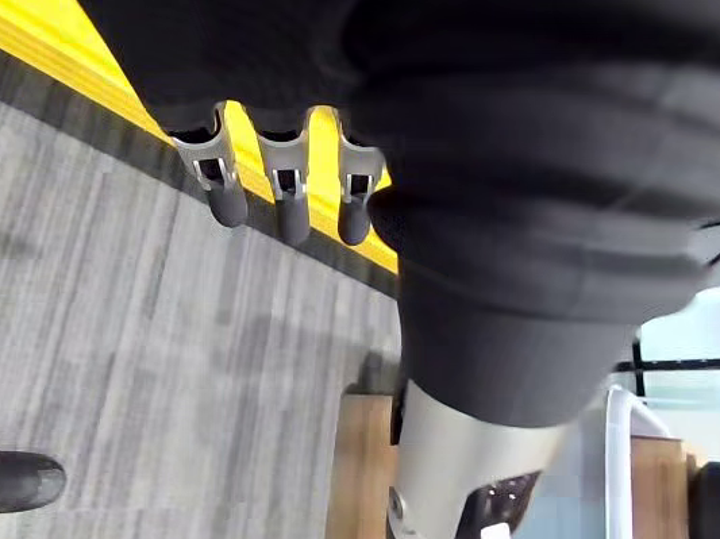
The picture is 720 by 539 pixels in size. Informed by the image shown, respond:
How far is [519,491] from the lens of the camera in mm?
88

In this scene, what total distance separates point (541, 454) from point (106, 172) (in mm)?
667

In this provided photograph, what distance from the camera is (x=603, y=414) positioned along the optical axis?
1.778 feet

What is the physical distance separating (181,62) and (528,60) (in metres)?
0.07

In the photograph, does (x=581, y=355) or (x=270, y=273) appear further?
(x=270, y=273)

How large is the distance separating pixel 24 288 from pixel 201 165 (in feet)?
1.67

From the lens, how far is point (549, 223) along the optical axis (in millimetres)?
60

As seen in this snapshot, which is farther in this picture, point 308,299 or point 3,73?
point 308,299

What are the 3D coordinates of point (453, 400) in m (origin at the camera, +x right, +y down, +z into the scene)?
(0.019, 0.027, 0.081)

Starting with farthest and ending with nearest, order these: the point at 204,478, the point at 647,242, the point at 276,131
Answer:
the point at 204,478 > the point at 276,131 > the point at 647,242

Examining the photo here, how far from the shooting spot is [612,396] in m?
0.54

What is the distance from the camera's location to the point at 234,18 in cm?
7.2

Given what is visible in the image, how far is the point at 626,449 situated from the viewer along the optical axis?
1.660 feet

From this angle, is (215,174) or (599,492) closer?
(215,174)

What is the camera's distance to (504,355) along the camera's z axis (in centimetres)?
7.2

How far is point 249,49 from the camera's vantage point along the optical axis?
7.8cm

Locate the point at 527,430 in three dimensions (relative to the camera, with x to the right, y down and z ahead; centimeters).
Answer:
(3.4, 3.2, 7.9)

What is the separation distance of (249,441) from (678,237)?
0.72m

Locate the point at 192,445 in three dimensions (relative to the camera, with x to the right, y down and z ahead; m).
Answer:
(-0.254, 0.268, 0.616)

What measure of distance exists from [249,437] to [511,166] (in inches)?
28.18

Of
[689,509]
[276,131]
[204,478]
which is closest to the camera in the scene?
[276,131]

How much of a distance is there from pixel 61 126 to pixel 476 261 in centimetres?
67.2

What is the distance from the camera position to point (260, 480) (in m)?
0.68
